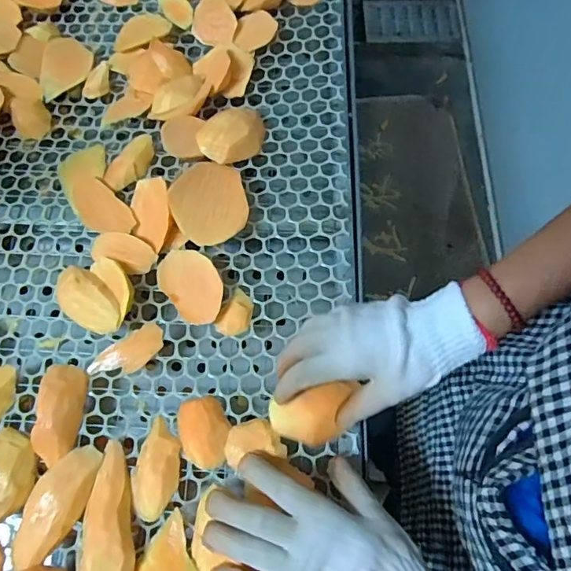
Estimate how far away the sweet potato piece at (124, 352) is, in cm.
47.7
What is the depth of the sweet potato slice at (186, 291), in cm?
48.9
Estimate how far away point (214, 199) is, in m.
0.499
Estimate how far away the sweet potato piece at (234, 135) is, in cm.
55.0
